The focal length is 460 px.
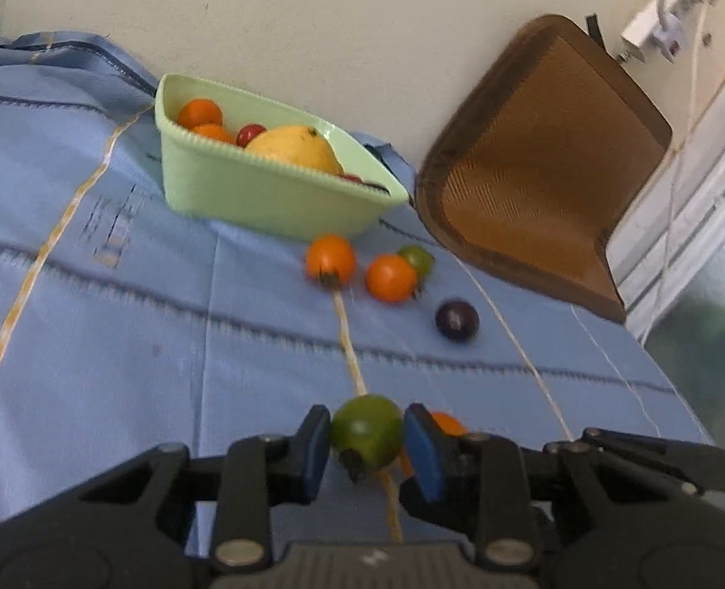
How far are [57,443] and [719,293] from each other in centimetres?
75.1

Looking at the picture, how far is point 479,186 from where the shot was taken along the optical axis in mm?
504

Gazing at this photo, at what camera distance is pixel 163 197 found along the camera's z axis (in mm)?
249

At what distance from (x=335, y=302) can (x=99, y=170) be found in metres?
0.167

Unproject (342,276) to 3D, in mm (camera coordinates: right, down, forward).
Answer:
(-11, -10, 256)

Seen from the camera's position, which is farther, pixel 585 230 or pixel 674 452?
pixel 585 230

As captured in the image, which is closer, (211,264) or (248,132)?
(211,264)

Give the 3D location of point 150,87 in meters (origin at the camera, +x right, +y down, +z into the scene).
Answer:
(-0.182, -0.178, 0.331)

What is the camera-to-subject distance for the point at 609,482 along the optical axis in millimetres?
79

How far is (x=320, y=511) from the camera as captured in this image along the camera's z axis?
14.9 centimetres

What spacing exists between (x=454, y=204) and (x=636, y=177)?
318 millimetres

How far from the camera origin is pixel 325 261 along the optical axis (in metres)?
0.251

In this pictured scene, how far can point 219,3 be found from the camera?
0.320 metres

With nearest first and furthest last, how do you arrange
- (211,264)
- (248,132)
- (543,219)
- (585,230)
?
(211,264) < (248,132) < (543,219) < (585,230)

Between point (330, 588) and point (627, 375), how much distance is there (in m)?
0.448

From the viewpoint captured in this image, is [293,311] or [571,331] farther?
[571,331]

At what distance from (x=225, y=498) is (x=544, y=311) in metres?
0.401

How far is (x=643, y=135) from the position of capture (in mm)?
513

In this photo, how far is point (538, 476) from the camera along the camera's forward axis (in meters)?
0.091

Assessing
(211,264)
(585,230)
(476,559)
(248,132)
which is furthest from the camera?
(585,230)

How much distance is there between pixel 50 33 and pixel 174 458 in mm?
400

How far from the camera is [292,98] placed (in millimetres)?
404

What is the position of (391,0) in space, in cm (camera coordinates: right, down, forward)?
(2.5, -27.2, 35.7)
